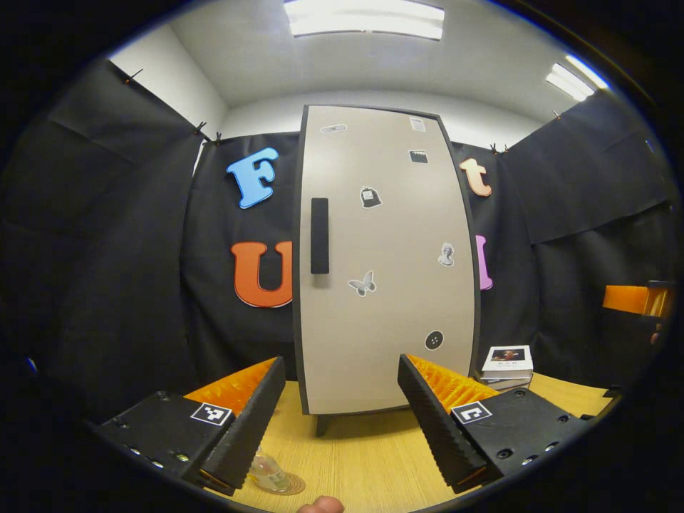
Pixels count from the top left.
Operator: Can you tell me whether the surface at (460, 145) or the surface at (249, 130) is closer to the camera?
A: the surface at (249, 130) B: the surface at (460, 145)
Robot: B: the surface at (460, 145)
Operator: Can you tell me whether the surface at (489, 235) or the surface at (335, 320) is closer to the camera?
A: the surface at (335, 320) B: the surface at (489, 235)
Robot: A: the surface at (335, 320)
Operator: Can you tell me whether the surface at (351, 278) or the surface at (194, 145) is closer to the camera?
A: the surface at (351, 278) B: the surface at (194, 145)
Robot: A: the surface at (351, 278)
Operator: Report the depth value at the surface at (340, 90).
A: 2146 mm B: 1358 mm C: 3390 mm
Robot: B: 1358 mm
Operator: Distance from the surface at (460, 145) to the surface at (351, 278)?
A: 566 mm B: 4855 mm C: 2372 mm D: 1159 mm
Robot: D: 1159 mm
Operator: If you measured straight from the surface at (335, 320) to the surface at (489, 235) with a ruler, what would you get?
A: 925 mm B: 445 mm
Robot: A: 925 mm
